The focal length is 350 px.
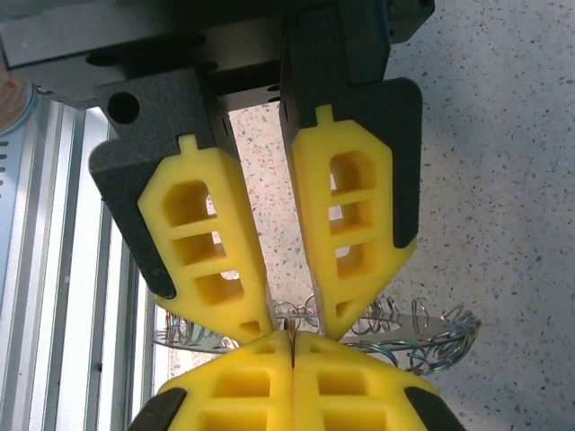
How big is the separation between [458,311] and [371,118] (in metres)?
0.20

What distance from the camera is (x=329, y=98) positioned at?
2.79 inches

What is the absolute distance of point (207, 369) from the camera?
0.07m

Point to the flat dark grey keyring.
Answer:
(410, 321)

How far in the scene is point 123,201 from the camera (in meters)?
0.07

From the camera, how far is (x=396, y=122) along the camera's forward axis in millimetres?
74

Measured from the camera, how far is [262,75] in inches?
4.06

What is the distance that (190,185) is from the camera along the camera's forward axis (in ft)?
0.25

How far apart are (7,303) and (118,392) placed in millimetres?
107

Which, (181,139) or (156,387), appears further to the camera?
(156,387)

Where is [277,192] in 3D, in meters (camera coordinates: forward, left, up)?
(0.257, 0.009, 0.019)

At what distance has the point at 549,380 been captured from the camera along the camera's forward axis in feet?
0.72

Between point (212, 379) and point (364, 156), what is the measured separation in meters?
0.06

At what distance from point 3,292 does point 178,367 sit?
14.5 cm

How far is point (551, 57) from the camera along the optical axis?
10.35 inches

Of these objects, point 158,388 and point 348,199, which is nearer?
point 348,199

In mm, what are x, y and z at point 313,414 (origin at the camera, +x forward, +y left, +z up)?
(56, -4, -31)

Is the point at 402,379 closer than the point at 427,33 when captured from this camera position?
Yes
